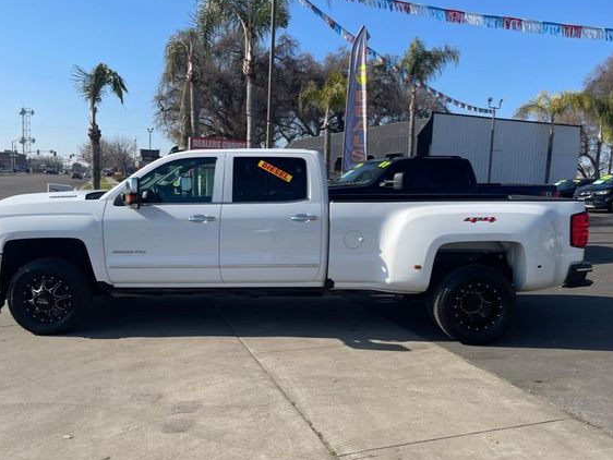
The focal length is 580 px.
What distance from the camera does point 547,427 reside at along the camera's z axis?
3.98 meters

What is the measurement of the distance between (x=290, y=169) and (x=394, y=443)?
325 cm

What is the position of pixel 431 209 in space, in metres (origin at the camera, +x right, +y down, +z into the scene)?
(1.26, -0.20, 5.85)

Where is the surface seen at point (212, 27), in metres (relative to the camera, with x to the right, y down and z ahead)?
(-2.70, -5.78, 16.44)

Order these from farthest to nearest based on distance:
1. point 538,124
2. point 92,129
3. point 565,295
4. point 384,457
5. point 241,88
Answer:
1. point 241,88
2. point 538,124
3. point 92,129
4. point 565,295
5. point 384,457

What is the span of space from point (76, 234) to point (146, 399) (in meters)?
2.28

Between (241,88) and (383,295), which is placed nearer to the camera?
(383,295)

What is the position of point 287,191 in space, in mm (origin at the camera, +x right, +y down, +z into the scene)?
(-202, -409, 6091)

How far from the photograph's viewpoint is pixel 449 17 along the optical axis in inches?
548

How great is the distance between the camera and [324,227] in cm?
595

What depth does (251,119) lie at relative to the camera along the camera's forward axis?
1631 centimetres

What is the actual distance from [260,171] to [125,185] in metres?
1.39

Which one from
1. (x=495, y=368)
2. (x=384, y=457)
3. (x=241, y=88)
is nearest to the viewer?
(x=384, y=457)

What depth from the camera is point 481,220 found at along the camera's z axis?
5.78 metres

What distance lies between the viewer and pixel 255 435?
3.77m

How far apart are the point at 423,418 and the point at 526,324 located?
3258mm

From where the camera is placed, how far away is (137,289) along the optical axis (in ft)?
20.0

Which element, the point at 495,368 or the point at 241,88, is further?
the point at 241,88

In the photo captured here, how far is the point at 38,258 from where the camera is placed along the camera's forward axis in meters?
6.06

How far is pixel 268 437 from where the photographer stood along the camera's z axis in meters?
3.74

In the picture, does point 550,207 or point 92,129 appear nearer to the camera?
point 550,207

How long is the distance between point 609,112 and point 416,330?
28960 millimetres

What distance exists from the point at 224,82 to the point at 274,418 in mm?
36565
